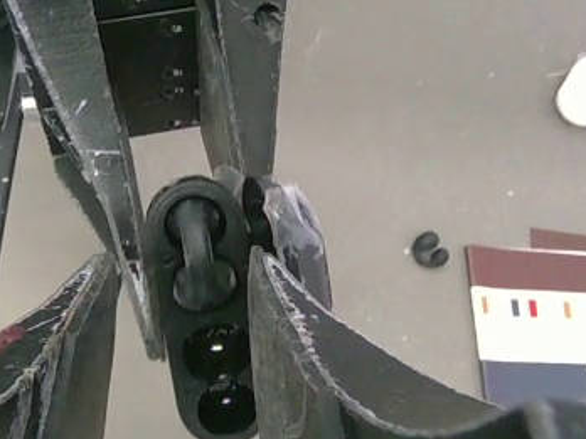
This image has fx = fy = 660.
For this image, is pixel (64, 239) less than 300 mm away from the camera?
No
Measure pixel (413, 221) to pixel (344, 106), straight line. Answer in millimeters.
102 mm
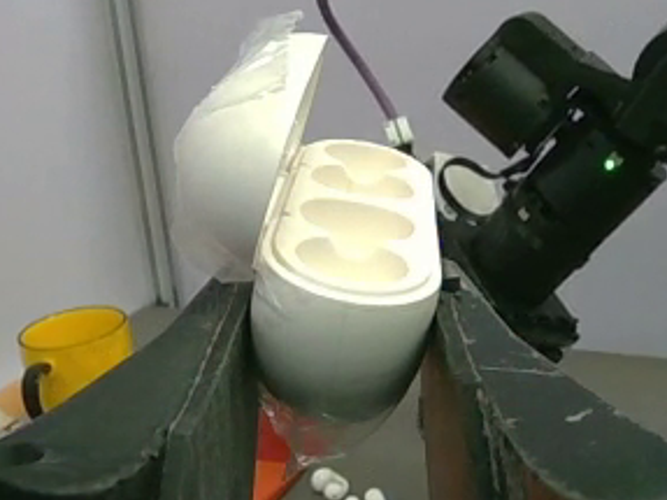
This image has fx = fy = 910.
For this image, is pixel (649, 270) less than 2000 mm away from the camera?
Yes
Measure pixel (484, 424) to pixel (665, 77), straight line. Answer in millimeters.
390 mm
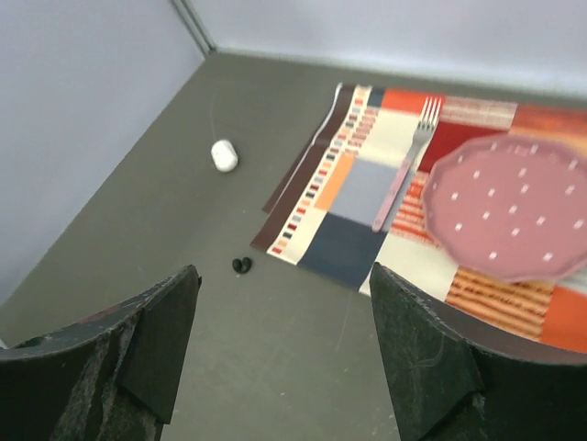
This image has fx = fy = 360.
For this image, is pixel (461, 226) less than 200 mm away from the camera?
No
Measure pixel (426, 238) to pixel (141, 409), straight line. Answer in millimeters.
405 mm
